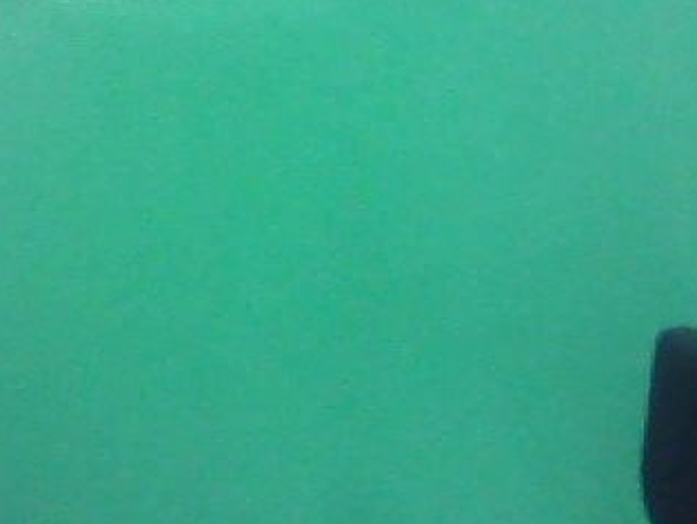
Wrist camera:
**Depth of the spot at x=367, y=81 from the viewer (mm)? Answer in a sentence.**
Measured from the camera, the spot at x=367, y=81 is 410 mm away.

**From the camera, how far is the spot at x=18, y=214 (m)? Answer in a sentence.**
The spot at x=18, y=214 sits 0.379 m from the camera.

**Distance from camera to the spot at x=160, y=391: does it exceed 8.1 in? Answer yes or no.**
Yes.

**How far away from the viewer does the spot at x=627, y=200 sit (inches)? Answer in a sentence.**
From the lens, the spot at x=627, y=200 is about 15.3 in away.

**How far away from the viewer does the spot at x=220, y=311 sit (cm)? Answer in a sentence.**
Along the camera's viewing axis, the spot at x=220, y=311 is 36.4 cm out.

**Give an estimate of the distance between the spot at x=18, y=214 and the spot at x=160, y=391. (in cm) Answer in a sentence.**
The Euclidean distance from the spot at x=18, y=214 to the spot at x=160, y=391 measures 8.4 cm.

